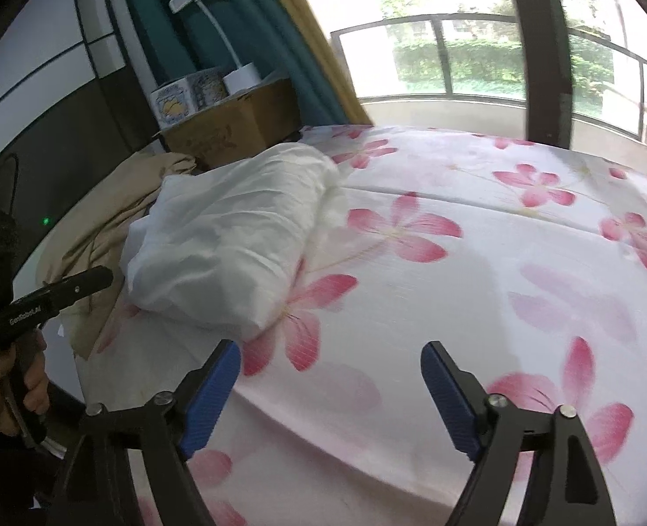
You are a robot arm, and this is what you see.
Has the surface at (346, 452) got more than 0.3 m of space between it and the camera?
no

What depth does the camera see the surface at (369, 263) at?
20.7 cm

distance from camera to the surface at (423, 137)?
36.8 cm

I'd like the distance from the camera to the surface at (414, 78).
148.0 cm

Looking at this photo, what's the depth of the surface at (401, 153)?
34.2 cm

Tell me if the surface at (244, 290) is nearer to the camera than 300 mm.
yes

